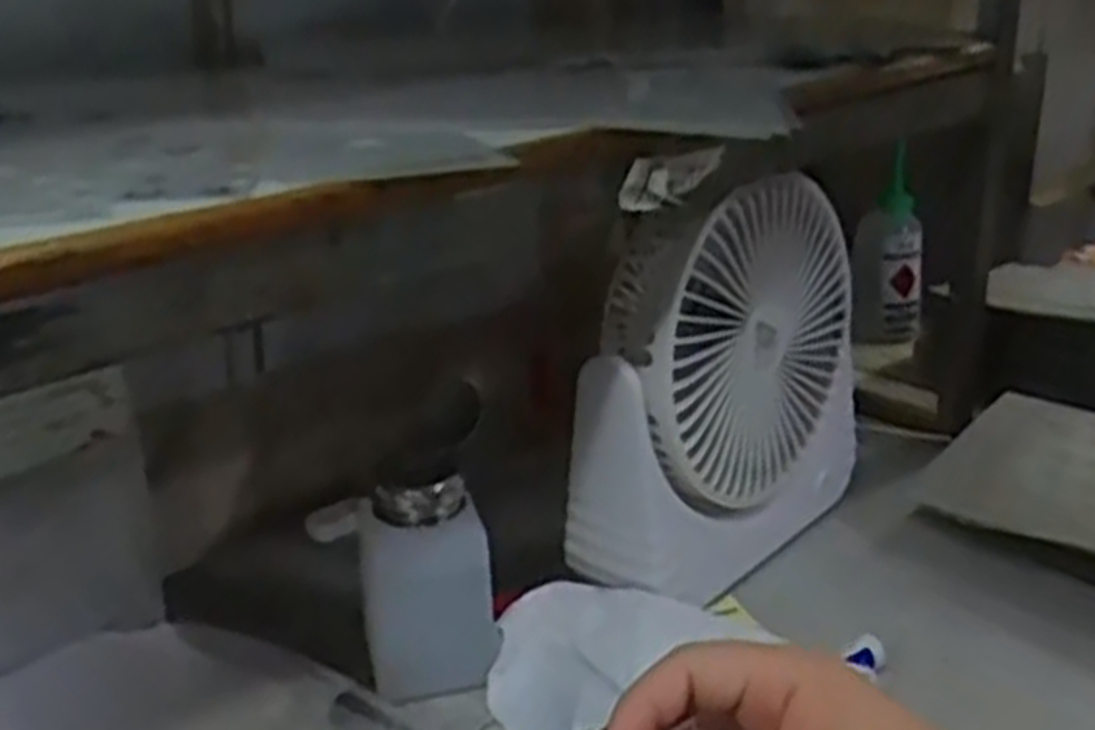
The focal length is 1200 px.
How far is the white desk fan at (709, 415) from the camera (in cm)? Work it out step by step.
Endpoints: (736, 187), (703, 605)
Actual size ≈ 20.9 cm
Size in the image = √((736 - 703)² + (605 - 187)²) = 419 px
Distance from the camera = focal length · actual size / size in the image = 1200 · 20.9 / 419 = 59.9 cm
